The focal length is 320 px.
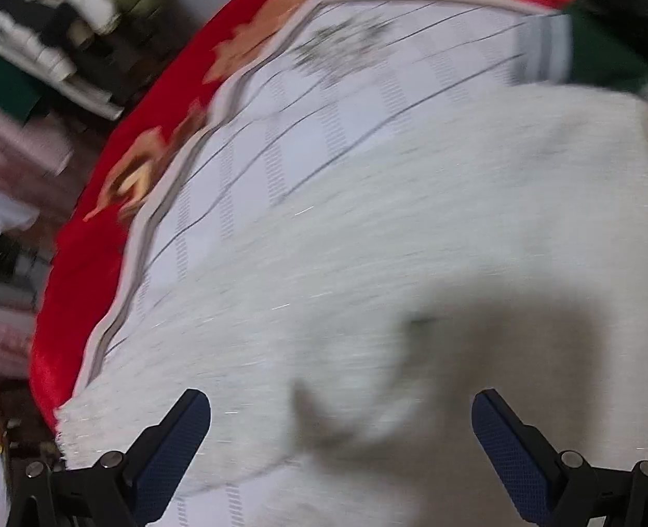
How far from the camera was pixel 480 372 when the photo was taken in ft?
0.491

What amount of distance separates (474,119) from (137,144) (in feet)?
1.402

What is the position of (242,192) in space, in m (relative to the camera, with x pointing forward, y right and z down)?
(0.274, -0.073, -0.065)

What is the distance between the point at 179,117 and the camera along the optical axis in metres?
0.370

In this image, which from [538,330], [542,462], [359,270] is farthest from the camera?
[359,270]

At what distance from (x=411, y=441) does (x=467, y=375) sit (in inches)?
1.87

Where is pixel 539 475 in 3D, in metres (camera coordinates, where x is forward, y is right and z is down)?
(0.054, 0.056, 0.053)

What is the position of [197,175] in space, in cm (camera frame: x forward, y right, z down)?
(30.9, -13.3, -9.5)

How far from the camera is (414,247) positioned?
0.192 meters

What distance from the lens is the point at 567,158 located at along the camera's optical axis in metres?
0.162

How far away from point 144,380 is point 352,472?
177 millimetres

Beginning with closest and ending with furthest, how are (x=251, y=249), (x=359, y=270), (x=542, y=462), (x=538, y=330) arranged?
1. (x=542, y=462)
2. (x=538, y=330)
3. (x=359, y=270)
4. (x=251, y=249)

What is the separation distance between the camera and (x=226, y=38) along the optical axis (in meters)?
0.420

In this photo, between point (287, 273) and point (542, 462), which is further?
point (287, 273)

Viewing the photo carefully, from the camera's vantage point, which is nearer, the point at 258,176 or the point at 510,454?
the point at 510,454

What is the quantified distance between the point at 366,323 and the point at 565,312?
0.120 metres

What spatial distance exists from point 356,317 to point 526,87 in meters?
0.239

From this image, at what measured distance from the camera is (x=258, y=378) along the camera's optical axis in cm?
18.4

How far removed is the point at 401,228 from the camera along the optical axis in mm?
201

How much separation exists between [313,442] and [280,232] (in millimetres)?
148

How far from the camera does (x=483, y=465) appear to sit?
0.417 feet

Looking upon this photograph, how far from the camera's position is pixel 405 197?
210mm

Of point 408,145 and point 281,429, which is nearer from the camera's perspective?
point 281,429
